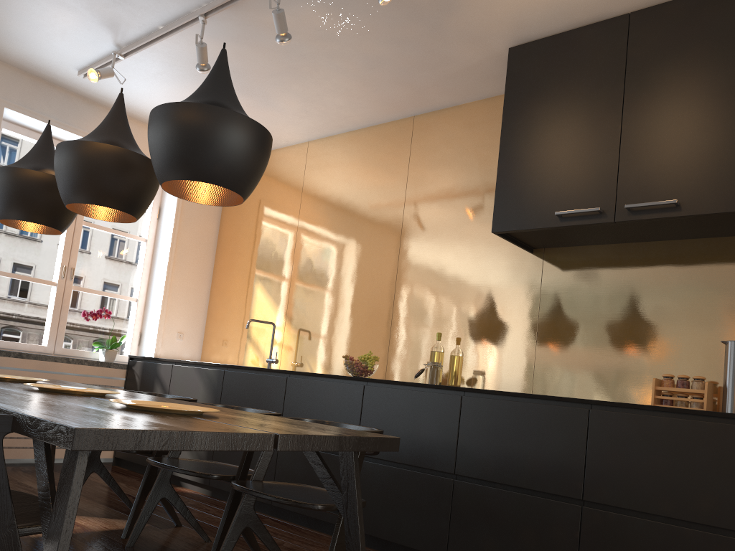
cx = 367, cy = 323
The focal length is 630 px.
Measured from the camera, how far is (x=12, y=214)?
9.51 ft

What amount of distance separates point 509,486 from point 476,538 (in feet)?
0.95

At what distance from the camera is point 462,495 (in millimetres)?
3007

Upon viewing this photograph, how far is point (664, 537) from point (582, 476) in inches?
14.7

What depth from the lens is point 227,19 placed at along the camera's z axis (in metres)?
3.56

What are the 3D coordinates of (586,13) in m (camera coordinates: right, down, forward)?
(1.09, -1.54, 3.14)

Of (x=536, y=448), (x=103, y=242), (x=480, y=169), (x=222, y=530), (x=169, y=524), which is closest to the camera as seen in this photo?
(x=222, y=530)

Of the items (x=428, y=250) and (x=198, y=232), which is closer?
(x=428, y=250)

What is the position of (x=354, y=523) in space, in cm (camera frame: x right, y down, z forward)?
(-4, 65, 207)

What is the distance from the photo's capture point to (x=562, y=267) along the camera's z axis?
3612 mm

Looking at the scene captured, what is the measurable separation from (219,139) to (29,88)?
3434 mm

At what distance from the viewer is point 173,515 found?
3295 millimetres

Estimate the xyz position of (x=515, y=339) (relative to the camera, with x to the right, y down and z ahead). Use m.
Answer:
(0.87, 0.10, 3.73)

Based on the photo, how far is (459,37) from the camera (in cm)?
348

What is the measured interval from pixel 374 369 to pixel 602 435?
1512 millimetres

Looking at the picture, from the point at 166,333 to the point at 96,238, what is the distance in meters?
48.8

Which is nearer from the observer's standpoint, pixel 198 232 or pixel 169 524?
pixel 169 524

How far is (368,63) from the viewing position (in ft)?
12.7

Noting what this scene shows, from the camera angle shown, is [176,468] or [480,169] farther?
[480,169]

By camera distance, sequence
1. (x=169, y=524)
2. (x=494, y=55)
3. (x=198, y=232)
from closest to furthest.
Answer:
(x=169, y=524), (x=494, y=55), (x=198, y=232)

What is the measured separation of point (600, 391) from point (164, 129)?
8.26ft

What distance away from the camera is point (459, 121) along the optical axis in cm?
424

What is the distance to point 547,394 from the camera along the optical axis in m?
3.55
